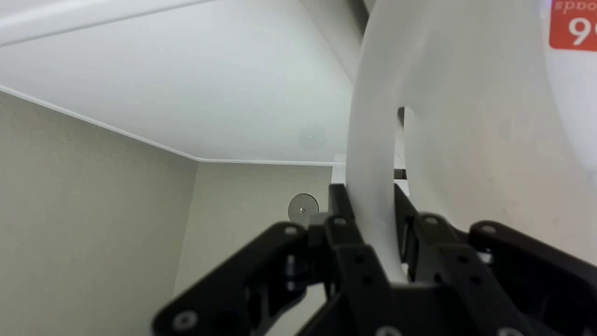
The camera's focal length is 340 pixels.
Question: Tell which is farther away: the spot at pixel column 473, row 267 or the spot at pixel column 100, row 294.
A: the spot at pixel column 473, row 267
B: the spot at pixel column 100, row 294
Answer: B

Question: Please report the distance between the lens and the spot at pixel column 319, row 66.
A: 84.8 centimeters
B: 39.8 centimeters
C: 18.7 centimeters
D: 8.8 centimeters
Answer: B

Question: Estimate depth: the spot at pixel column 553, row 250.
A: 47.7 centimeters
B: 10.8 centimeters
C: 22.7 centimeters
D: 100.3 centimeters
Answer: B

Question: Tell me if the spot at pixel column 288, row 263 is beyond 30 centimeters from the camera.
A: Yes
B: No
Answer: B

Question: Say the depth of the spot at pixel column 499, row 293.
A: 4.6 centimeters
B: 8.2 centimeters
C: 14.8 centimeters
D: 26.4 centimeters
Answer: B

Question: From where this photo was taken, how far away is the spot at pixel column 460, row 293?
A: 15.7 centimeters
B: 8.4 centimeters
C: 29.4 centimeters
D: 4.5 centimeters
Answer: B

